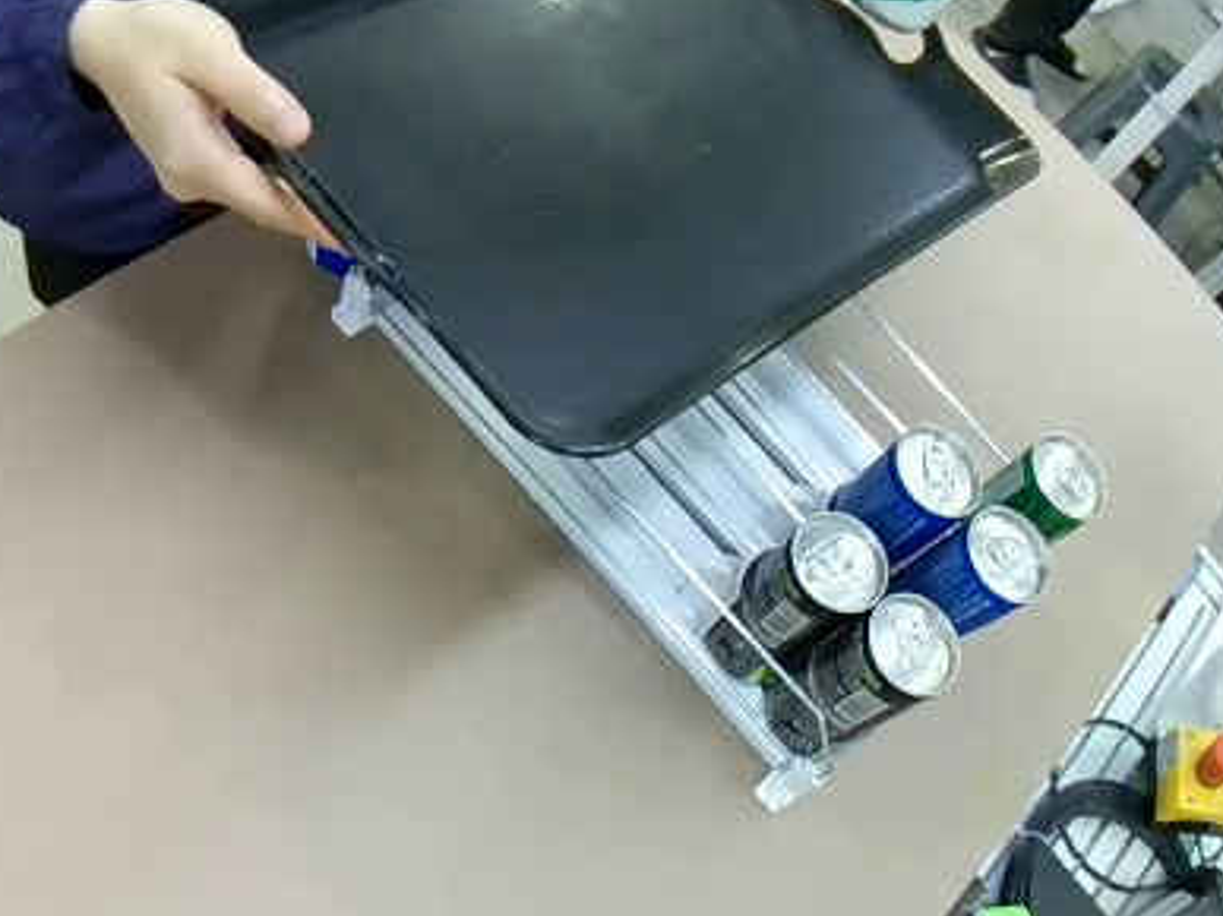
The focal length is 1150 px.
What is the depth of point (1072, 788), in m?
0.855
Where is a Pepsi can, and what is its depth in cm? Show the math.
Position in the image: (990, 570)
Edge pixels: (948, 538), (1004, 610)
Size in the image = √((1004 − 948)² + (610 − 538)²) = 91 px
True size ≈ 4.6 cm
Distance = focal length × true size ÷ size in the image = 1150 × 4.6 ÷ 91 = 58.1 cm
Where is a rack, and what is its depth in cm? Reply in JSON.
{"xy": [668, 516], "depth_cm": 65.3}
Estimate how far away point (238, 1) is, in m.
0.460
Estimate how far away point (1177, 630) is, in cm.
95.7
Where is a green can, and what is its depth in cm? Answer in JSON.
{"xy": [1053, 484], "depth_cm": 56.9}
